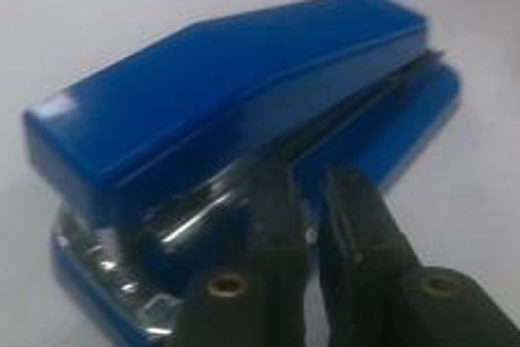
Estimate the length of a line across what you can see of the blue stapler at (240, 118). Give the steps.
Actual size ≈ 11.6 cm
Endpoints: (53, 252), (400, 5)
Size in the image = √((400 - 53)² + (252 - 5)²) = 426 px
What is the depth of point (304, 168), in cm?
11.4
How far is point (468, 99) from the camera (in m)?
0.174
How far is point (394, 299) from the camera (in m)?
0.072
